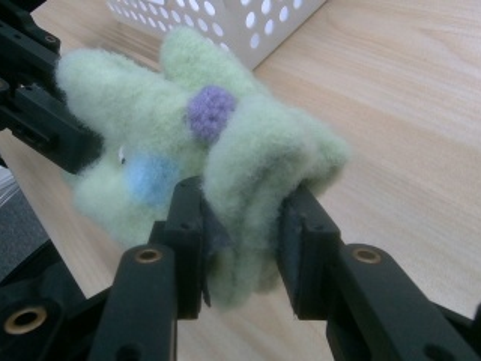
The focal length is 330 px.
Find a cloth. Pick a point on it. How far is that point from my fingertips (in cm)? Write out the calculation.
Where the fingertips would meet: at (232, 199), depth: about 11.2 cm
Cloth: at (137, 97), depth: about 8.9 cm
Ahead = object depth - fingertip depth = 8.9 - 11.2 = -2.3 cm
Right of the fingertips: about -2.8 cm
Down from the fingertips: about -2.9 cm
Distance = sqrt(ahead^2 + right^2 + down^2) = sqrt((-2.3)^2 + (-2.8)^2 + (-2.9)^2) = 4.6 cm
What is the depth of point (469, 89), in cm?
17.3
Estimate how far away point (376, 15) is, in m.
0.224
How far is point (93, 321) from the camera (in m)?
0.063
